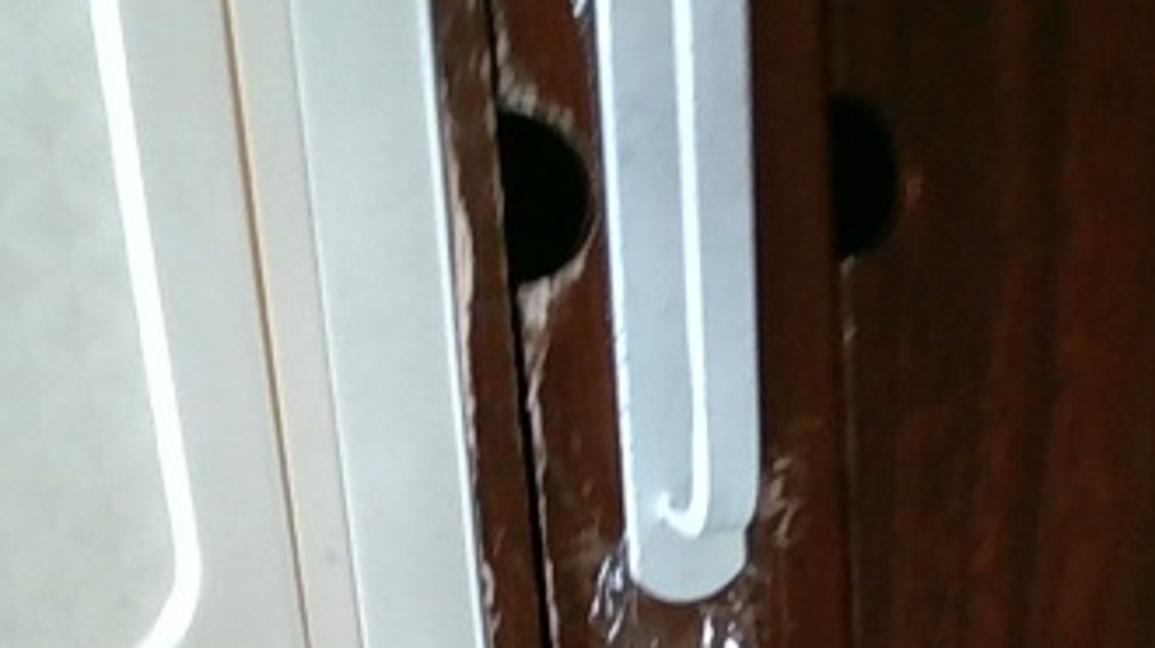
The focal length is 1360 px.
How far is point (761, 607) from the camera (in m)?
0.35
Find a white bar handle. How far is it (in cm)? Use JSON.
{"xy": [673, 162], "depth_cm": 30.4}
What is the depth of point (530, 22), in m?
0.29
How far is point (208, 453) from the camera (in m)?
0.29
